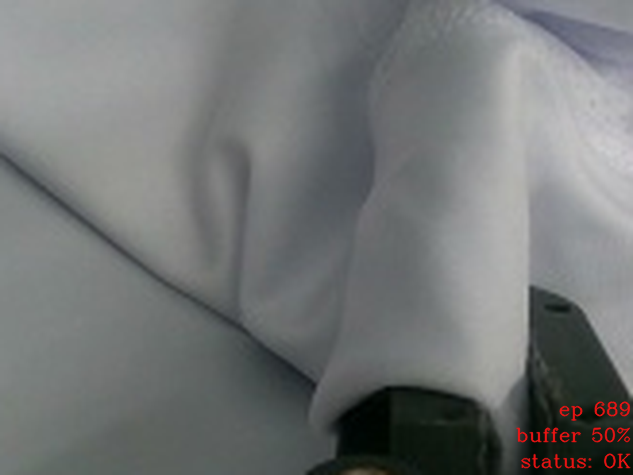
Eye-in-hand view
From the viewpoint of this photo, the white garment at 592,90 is 4.5in away.
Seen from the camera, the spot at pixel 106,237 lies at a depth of 4.8in.
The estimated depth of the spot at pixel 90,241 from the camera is 4.6in.
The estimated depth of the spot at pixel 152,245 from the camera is 4.7in.
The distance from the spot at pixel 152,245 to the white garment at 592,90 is 2.5in.
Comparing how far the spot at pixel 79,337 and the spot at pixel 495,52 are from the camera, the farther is the spot at pixel 79,337.
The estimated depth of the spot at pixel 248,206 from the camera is 5.0in.
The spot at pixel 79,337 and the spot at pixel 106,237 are 0.6in apart.
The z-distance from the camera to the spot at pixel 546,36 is 4.4in.
